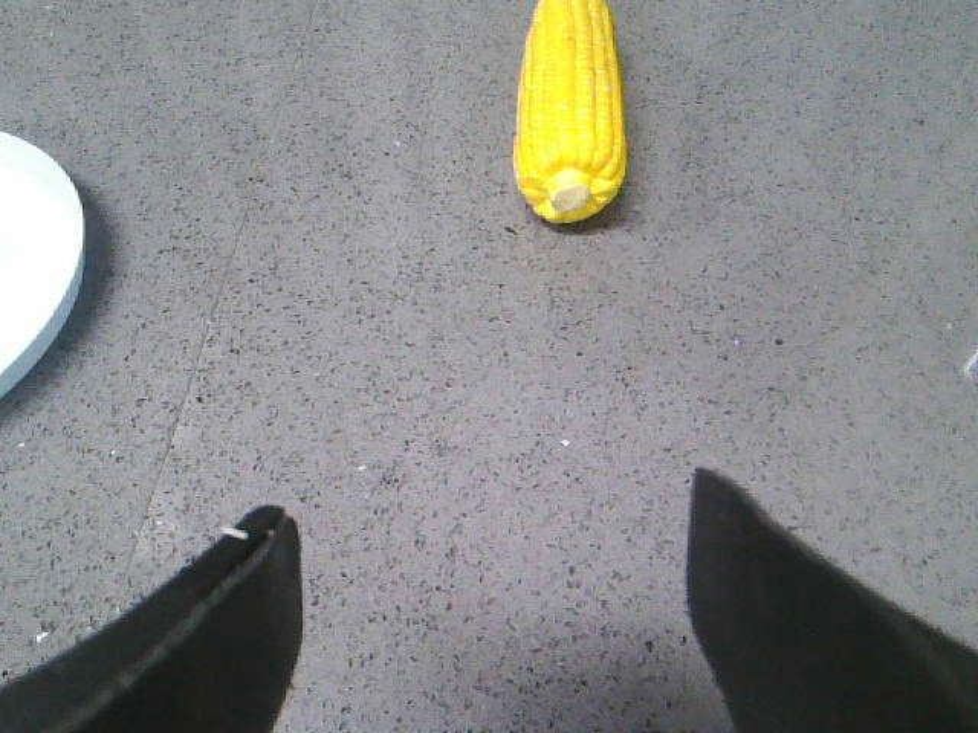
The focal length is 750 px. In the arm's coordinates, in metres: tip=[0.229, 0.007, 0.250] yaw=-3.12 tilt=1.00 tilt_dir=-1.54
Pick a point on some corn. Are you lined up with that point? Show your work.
Corn: pixel (569, 148)
Where the gripper would land if lowered vertically: (512, 731)
Gap right in the image: about 0.031 m
Gap up in the image: about 0.211 m
Image right, in the arm's axes = (cos(yaw), sin(yaw)) = (cos(-3.12), sin(-3.12)) = (-1.000, -0.022)
Image up, in the arm's axes = (-sin(yaw), cos(yaw)) = (0.022, -1.000)
Move = gap right * image right + gap up * image up = 0.031 * (-1.000, -0.022) + 0.211 * (0.022, -1.000) = (-0.026, -0.212) m
Target = tip + move = (0.229, 0.007) + (-0.026, -0.212) = (0.203, -0.205) m
Length of the move = sqrt((-0.026)^2 + (-0.212)^2) = 0.214 m
Lined up (within 0.02 m)? 0.214 >= 0.02, so no
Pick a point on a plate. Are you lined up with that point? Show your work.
Plate: pixel (42, 222)
Where the gripper would land if lowered vertically: (512, 731)
Gap right in the image: about -0.202 m
Gap up in the image: about 0.204 m
Image right, in the arm's axes = (cos(yaw), sin(yaw)) = (cos(-3.12), sin(-3.12)) = (-1.000, -0.022)
Image up, in the arm's axes = (-sin(yaw), cos(yaw)) = (0.022, -1.000)
Move = gap right * image right + gap up * image up = -0.202 * (-1.000, -0.022) + 0.204 * (0.022, -1.000) = (0.206, -0.200) m
Target = tip + move = (0.229, 0.007) + (0.206, -0.200) = (0.435, -0.193) m
Length of the move = sqrt(0.206^2 + (-0.200)^2) = 0.287 m
Lined up (within 0.02 m)? 0.287 >= 0.02, so no
